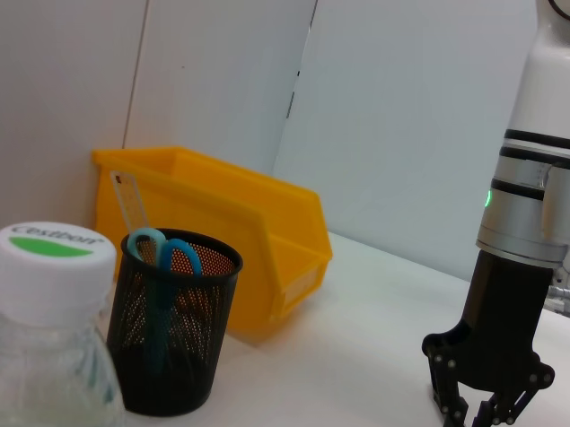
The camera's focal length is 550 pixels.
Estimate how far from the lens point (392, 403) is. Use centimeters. Around 45.1 cm.
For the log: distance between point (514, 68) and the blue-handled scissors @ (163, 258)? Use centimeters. Around 63.8 cm.
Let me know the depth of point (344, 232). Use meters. Around 0.910 m.
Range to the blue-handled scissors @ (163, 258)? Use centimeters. Around 33.6 cm.
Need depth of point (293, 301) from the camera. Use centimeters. Around 51.2 cm.
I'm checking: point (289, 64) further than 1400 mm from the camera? No.
